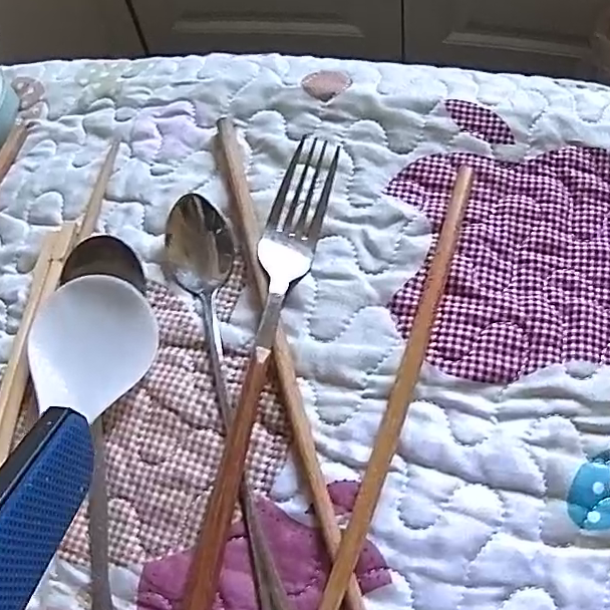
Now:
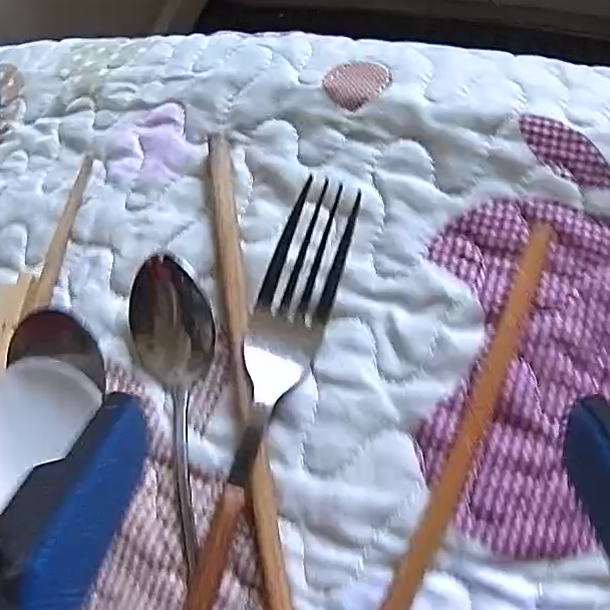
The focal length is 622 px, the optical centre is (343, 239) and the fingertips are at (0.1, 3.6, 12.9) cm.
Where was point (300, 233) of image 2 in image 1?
[295, 182]
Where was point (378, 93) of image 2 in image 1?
[344, 89]
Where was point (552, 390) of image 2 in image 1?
[485, 271]
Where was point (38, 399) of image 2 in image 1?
[90, 308]
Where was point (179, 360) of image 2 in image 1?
[208, 270]
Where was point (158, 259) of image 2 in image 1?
[189, 197]
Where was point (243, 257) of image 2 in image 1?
[251, 200]
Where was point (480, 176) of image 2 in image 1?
[420, 140]
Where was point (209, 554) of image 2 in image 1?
[240, 410]
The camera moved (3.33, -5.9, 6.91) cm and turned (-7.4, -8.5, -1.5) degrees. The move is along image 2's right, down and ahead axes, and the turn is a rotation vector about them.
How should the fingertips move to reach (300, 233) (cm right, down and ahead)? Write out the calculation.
In image 1: (295, 182)
Lens distortion: small
Without the rotation = (295, 182) rotated by (7.4, 8.5, 1.5) degrees = (390, 99)
Disparity in y = 99 − 233 = -134 px
Pixels from centre = 99 − 239 = -140 px
Depth = (focal length × move down − pixels from centre × move ahead) / disparity = (622 × (-5.9) − (-140) × 6.91) / (-134) = (-3669.8 − (-967.4)) / (-134) = -2702.4 / (-134) = 20.2 cm
Right of the camera = (x − centre x) × depth / focal length = (300 − 343) × 20.2 / 622 = -1.4 cm
Down from the camera = (y − centre y) × depth / focal length = (233 − 239) × 20.2 / 622 = -0.2 cm
Offset = (right, down, depth) − fingertips = (-1.4, -0.2, 20.2) − (0.1, 3.6, 12.9) = (-1.5, -3.8, 7.3) cm
Between the fingers? no
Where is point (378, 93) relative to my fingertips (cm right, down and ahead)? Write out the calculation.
In image 1: (344, 89)
Lens distortion: small
Without the rotation = (344, 89) rotated by (7.4, 8.5, 1.5) degrees = (444, 0)
Disparity in y = 0 − 93 = -93 px
Pixels from centre = 0 − 239 = -239 px
Depth = (focal length × move down − pixels from centre × move ahead) / disparity = (622 × (-5.9) − (-239) × 6.91) / (-93) = (-3669.8 − (-1651.49)) / (-93) = -2018.31 / (-93) = 21.7 cm
Right of the camera = (x − centre x) × depth / focal length = (378 − 343) × 21.7 / 622 = 1.2 cm
Down from the camera = (y − centre y) × depth / focal length = (93 − 239) × 21.7 / 622 = -5.1 cm
Offset = (right, down, depth) − fingertips = (1.2, -5.1, 21.7) − (0.1, 3.6, 12.9) = (1.1, -8.7, 8.8) cm
Between the fingers? no
